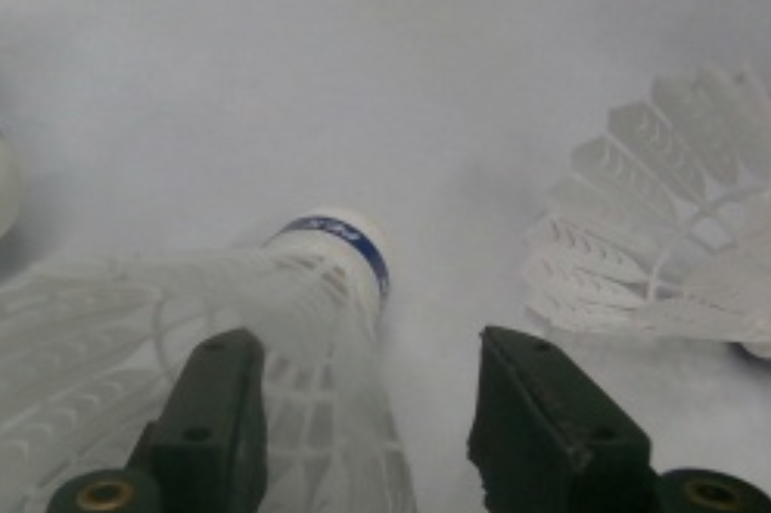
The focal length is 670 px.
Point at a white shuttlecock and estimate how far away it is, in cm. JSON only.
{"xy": [669, 256], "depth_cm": 17.0}
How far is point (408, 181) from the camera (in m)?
0.17
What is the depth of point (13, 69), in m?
0.16
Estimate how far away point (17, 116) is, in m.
0.15
